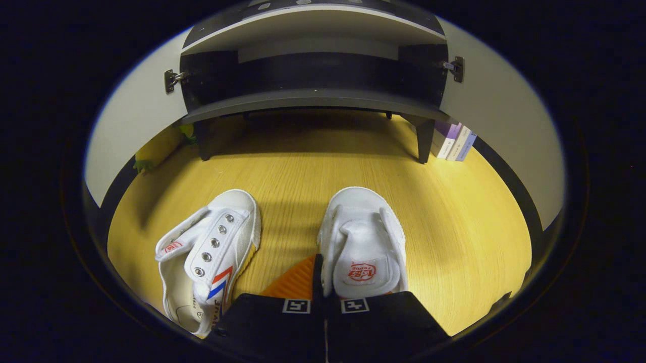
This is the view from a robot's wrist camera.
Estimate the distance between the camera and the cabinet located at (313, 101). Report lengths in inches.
about 7.5 inches
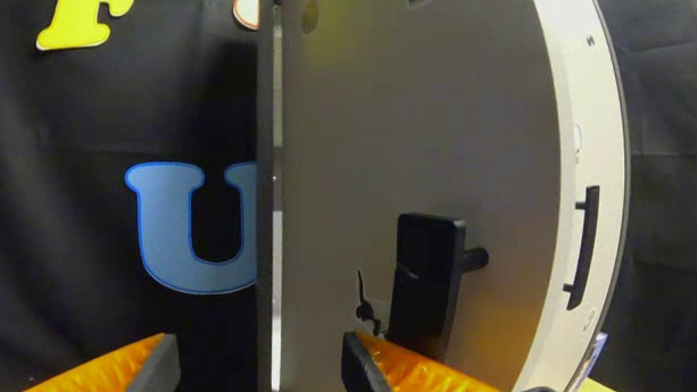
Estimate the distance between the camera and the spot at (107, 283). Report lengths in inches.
about 23.3 inches
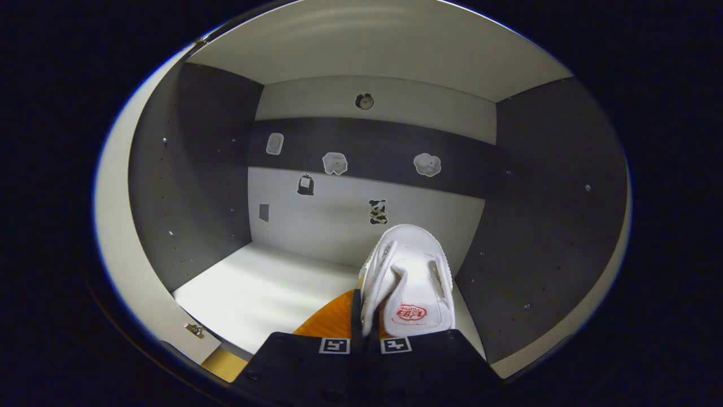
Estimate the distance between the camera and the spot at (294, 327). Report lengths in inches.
about 7.2 inches
